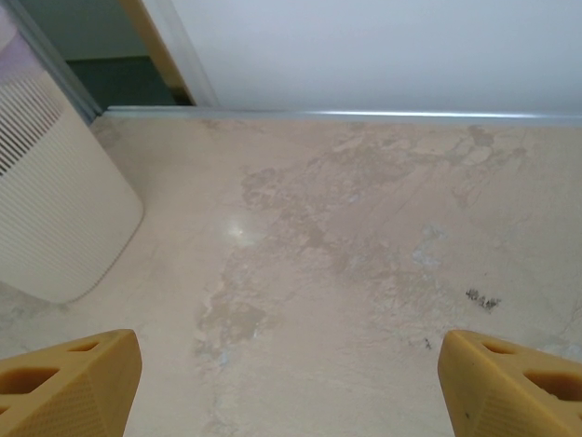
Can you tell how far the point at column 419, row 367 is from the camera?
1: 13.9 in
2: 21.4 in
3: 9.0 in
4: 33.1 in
1
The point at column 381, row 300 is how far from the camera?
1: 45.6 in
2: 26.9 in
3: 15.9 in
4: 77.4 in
3
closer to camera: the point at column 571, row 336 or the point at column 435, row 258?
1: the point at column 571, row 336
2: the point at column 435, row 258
1
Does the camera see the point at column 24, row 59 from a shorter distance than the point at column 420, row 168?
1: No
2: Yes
2
